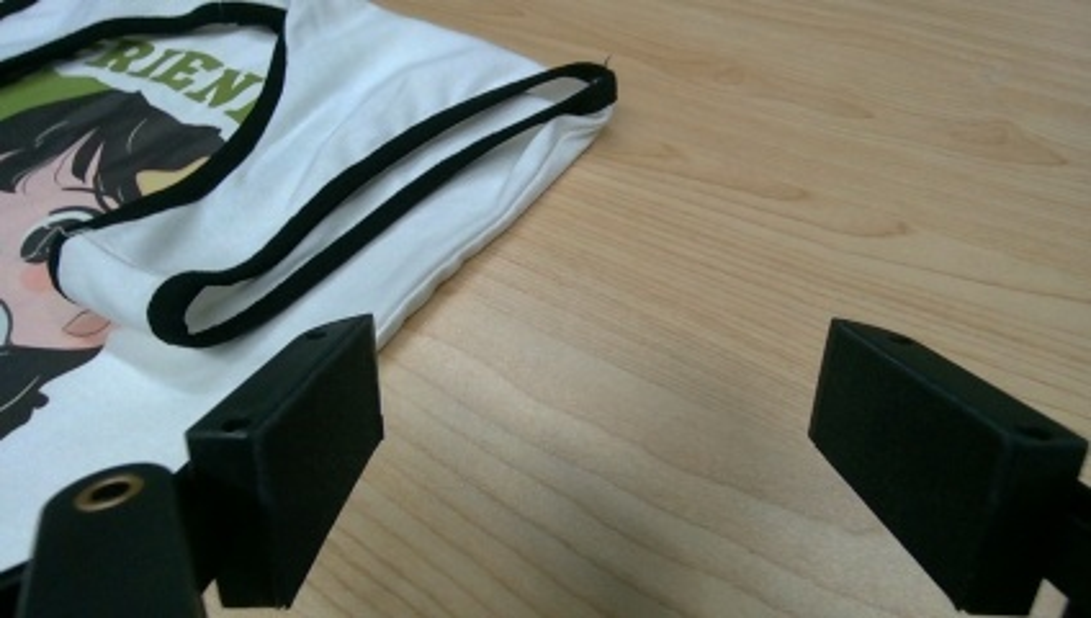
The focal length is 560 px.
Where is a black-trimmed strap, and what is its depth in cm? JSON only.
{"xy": [176, 294], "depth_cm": 14.8}
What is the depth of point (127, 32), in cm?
25.0
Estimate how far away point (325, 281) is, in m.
0.17
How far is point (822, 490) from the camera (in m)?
0.14
